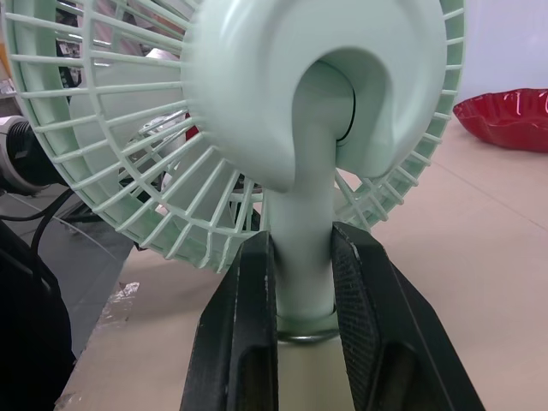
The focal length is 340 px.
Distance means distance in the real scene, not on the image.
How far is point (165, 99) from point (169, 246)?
43 millimetres

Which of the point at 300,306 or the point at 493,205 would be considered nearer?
the point at 300,306

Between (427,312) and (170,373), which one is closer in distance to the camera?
(427,312)

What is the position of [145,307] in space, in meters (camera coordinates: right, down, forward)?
(-0.088, 0.067, 0.226)

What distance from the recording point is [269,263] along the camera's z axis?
73 millimetres

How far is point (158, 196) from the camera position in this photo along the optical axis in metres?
0.10

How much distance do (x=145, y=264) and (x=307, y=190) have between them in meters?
0.23

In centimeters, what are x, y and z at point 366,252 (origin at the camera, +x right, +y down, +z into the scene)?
(2.0, 1.0, 7.3)

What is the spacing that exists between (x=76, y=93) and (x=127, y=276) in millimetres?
206

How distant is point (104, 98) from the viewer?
0.289 feet

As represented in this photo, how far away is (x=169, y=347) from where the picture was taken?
7.58 inches

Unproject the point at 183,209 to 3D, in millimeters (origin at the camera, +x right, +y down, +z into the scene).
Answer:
(-27, 0, 101)

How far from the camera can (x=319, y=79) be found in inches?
2.64

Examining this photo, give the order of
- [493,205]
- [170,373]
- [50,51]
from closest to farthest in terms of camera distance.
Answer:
[50,51], [170,373], [493,205]

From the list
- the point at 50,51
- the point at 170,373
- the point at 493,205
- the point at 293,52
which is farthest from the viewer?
the point at 493,205

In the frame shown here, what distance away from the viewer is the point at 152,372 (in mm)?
178

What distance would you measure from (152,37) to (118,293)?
0.21 meters

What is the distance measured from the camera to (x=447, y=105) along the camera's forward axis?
0.11 metres

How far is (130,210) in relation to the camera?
98 mm

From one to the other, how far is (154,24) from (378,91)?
0.196ft

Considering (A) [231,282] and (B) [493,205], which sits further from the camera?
(B) [493,205]

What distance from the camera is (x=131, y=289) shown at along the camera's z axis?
9.64 inches
